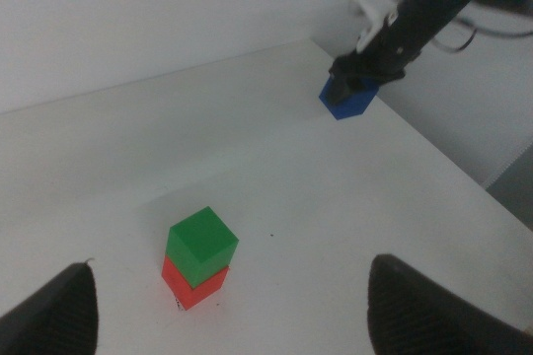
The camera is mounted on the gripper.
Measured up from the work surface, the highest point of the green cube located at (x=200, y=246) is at 0.11 meters.
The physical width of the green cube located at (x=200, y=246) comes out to 0.07 meters.
